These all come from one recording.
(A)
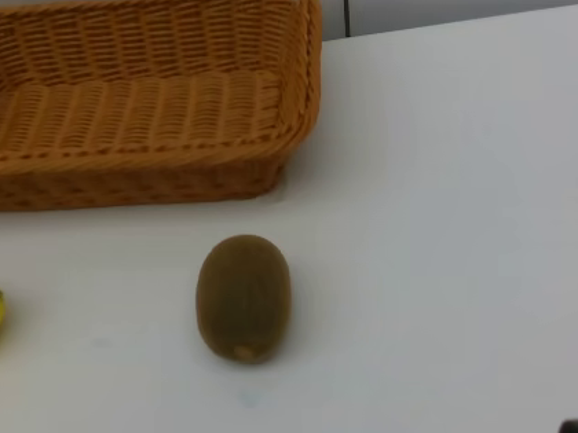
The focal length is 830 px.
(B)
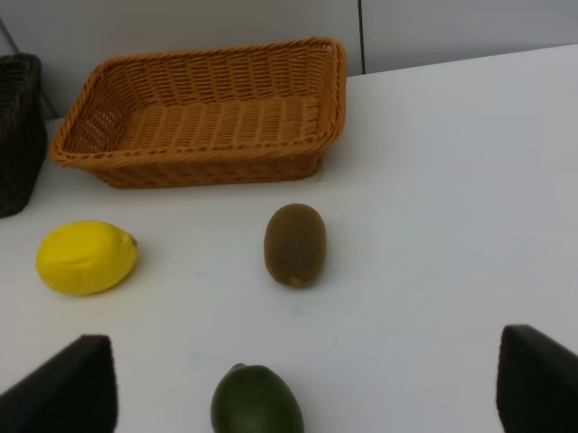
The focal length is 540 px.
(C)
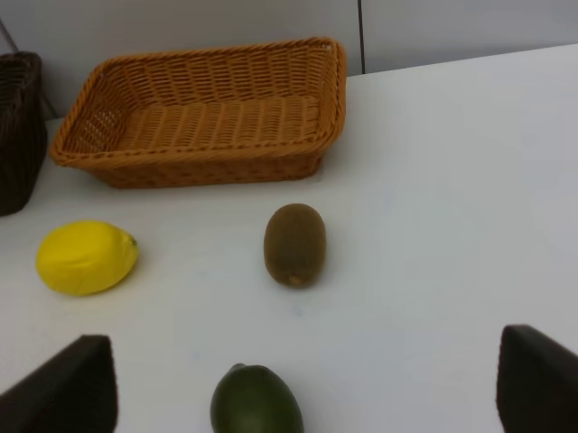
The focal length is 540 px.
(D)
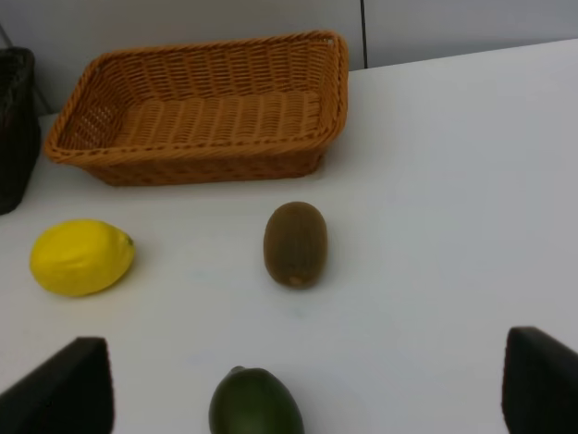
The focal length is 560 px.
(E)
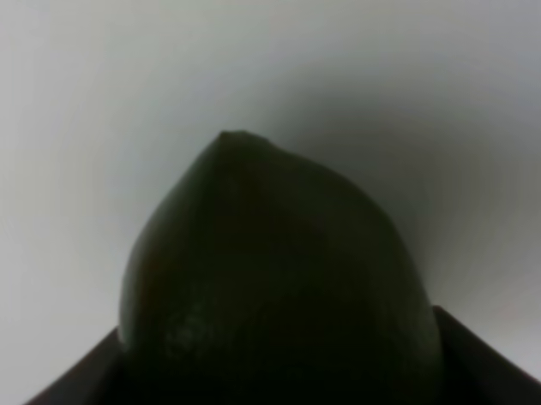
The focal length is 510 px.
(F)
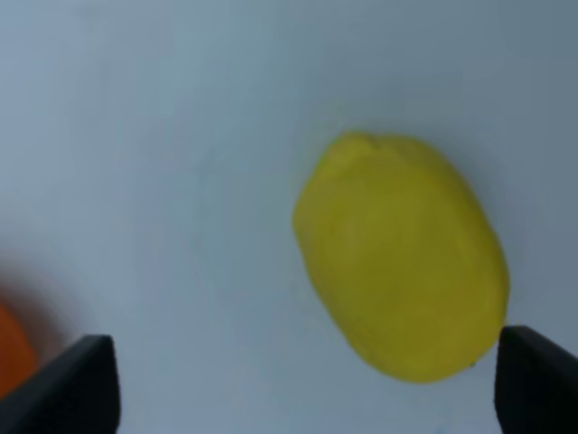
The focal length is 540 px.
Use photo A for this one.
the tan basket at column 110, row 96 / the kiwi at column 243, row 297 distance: 11.1 in
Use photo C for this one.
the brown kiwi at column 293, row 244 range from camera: 17.5 in
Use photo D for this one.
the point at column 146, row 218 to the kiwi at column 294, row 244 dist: 7.0 in
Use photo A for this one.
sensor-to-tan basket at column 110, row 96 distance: 25.8 in
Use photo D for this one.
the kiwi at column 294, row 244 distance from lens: 17.5 in
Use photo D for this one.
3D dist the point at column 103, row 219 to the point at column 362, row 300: 10.8 in
